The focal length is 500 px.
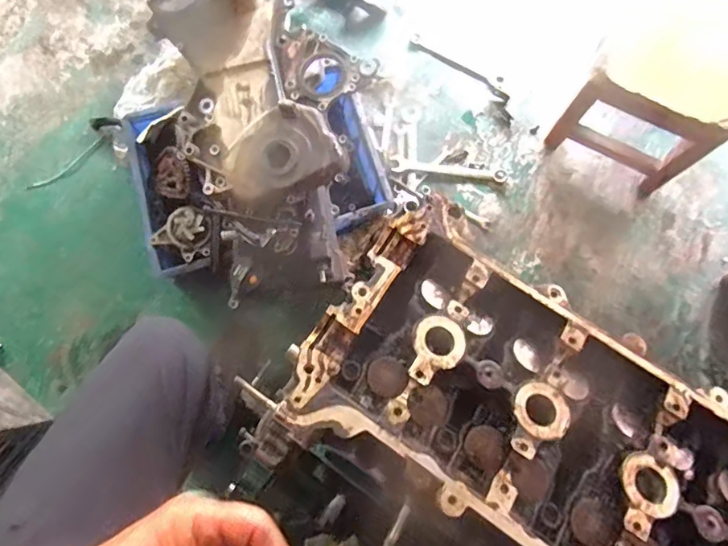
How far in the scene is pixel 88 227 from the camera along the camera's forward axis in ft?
3.035

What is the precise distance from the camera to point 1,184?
919 millimetres

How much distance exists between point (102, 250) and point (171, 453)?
0.600m

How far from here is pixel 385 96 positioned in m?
1.018

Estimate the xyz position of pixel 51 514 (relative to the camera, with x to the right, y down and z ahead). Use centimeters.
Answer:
(-24.2, 18.5, 37.4)

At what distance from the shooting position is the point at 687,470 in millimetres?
398

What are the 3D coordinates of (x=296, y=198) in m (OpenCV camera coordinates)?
(-0.107, -0.118, 0.760)

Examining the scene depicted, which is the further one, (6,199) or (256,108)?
(6,199)

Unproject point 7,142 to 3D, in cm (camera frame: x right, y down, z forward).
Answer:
(-73.1, -26.8, 93.3)

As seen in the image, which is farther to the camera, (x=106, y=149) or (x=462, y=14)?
(x=462, y=14)

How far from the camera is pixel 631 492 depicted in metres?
0.389

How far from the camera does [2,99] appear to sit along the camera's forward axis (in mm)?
966

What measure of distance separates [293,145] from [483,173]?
42.3 centimetres

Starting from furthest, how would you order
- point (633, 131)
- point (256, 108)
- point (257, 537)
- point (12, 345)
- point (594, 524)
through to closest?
point (633, 131) > point (12, 345) > point (256, 108) > point (594, 524) > point (257, 537)

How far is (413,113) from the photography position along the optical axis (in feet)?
3.306

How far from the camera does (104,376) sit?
43.0 centimetres

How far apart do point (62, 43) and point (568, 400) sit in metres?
1.163

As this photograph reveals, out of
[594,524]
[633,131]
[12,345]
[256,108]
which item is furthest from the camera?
[633,131]

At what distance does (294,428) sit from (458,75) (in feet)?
2.860

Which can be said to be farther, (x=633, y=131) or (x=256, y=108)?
(x=633, y=131)

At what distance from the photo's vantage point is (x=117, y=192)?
0.929 metres

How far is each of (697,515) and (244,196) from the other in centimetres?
63.4

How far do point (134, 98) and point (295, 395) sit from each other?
32.92 inches
